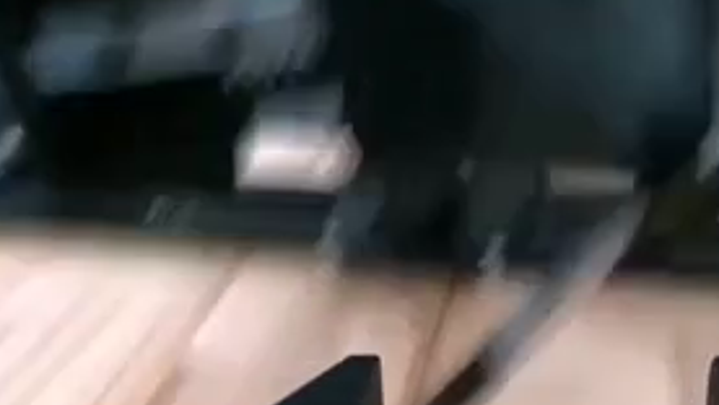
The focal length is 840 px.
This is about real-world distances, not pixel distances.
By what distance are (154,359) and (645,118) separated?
1.451 feet

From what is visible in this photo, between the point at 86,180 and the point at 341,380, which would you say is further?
the point at 86,180

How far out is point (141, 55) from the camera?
0.515 ft

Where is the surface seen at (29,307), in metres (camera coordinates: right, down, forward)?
(-0.203, 0.067, 0.554)

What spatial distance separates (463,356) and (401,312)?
0.185ft

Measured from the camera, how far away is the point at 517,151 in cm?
11.0

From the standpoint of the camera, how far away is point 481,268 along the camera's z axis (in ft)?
1.769

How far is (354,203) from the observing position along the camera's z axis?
0.592m

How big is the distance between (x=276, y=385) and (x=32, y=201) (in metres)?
0.279

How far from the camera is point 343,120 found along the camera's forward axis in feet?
0.456

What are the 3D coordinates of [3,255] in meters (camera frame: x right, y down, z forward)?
(-0.241, 0.038, 0.613)

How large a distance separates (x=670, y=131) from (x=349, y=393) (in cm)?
4.6

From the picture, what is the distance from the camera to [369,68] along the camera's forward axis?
0.445 ft

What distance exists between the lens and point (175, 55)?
15.7 centimetres

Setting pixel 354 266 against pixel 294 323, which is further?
pixel 354 266

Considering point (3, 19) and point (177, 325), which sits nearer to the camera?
point (3, 19)

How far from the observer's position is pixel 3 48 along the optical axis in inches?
6.02
